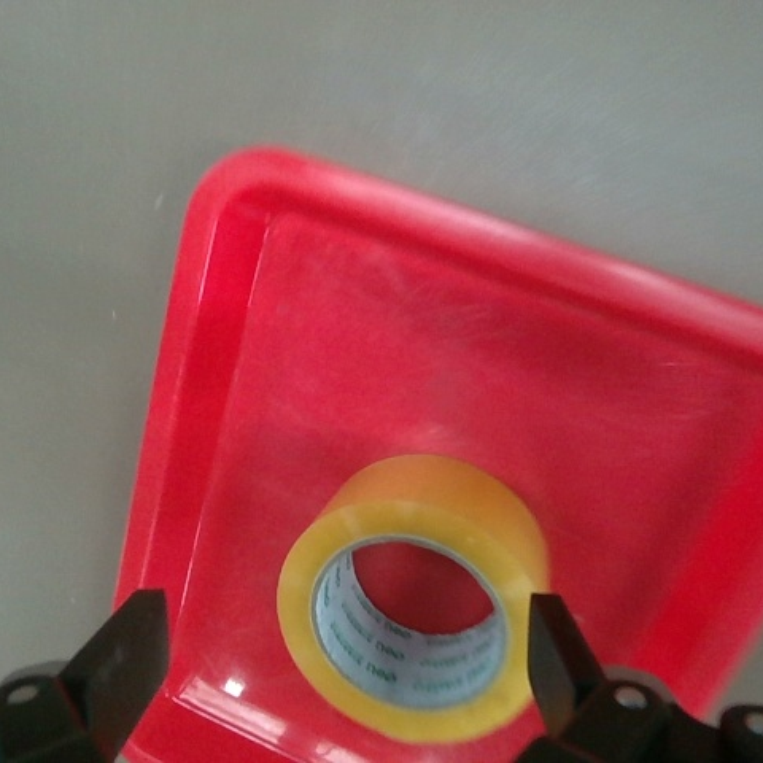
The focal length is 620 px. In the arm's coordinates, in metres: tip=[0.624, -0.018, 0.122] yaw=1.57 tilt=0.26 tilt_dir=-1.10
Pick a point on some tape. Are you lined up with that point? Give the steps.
Tape: at (410, 684)
Spot straight below the gripper: (411, 493)
Error right in the image ≈ -0.004 m
Error up in the image ≈ -0.096 m
Image right, in the arm's axes = (cos(yaw), sin(yaw)) = (cos(1.57), sin(1.57)) = (0.001, 1.000)
Image up, in the arm's axes = (-sin(yaw), cos(yaw)) = (-1.000, 0.001)
Move = error right × image right + error up × image up = -0.004 × (0.001, 1.000) + (-0.096) × (-1.000, 0.001) = (0.096, -0.004) m
Target = tip + move = (0.624, -0.018) + (0.096, -0.004) = (0.720, -0.022) m
Distance to move = √(0.096² + (-0.004)²) = 0.096 m
Lined up (within 0.02 m)? 0.096 ≥ 0.02, so no
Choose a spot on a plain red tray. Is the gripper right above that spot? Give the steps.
Plain red tray: at (682, 429)
Spot straight below the gripper: (411, 493)
Error right in the image ≈ 0.104 m
Error up in the image ≈ 0.019 m
Image right, in the arm's axes = (cos(yaw), sin(yaw)) = (cos(1.57), sin(1.57)) = (0.001, 1.000)
Image up, in the arm's axes = (-sin(yaw), cos(yaw)) = (-1.000, 0.001)
Move = error right × image right + error up × image up = 0.104 × (0.001, 1.000) + 0.019 × (-1.000, 0.001) = (-0.019, 0.104) m
Target = tip + move = (0.624, -0.018) + (-0.019, 0.104) = (0.605, 0.086) m
Distance to move = √((-0.019)² + 0.104²) = 0.106 m
Lined up (within 0.02 m)? 0.106 ≥ 0.02, so no
